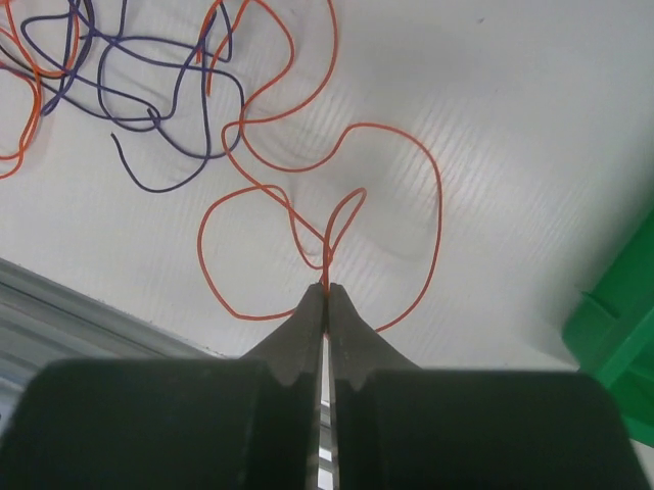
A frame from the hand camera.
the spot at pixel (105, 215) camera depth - 26.3 centimetres
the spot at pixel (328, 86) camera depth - 22.3 centimetres
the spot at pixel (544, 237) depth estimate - 23.7 centimetres
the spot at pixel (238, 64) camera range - 22.5 centimetres
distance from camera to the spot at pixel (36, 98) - 24.2 centimetres
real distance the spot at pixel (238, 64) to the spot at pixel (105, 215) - 13.3 centimetres
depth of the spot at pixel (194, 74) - 22.9 centimetres
